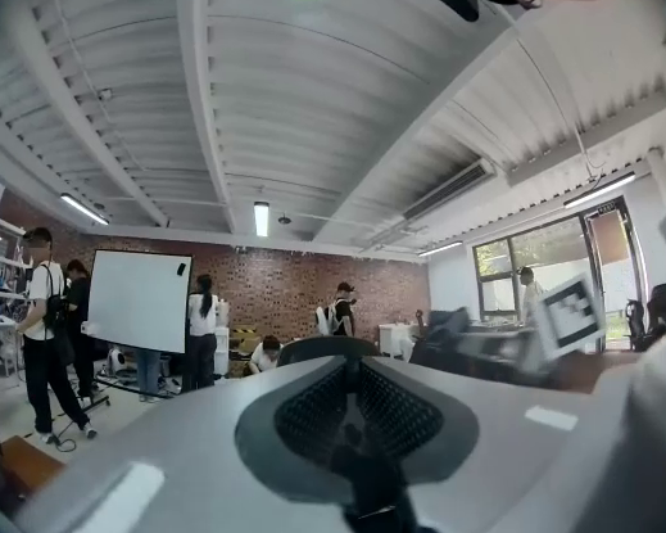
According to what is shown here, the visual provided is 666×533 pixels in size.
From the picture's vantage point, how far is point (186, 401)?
6.0cm

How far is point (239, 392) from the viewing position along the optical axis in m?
0.072

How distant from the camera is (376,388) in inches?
3.62

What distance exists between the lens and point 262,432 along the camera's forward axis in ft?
0.163

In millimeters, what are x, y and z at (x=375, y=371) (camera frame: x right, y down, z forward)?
(22, 56, 93)

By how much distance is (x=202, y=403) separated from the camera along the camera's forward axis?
6.0 cm

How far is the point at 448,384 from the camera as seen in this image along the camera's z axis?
0.231 feet

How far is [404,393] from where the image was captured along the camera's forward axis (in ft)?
0.237

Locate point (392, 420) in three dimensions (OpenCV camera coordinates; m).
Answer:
(0.028, 0.075, 0.077)

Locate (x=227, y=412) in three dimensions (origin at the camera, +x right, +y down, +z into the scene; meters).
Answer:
(-0.040, 0.055, 0.058)

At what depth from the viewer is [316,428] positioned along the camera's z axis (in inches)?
3.03

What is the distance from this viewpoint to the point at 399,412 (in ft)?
0.242

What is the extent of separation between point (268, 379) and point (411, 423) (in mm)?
68
